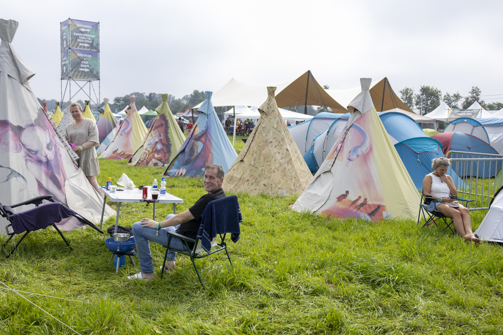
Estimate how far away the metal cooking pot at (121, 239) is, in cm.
374.2
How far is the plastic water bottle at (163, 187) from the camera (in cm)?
480.5
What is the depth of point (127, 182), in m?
4.91
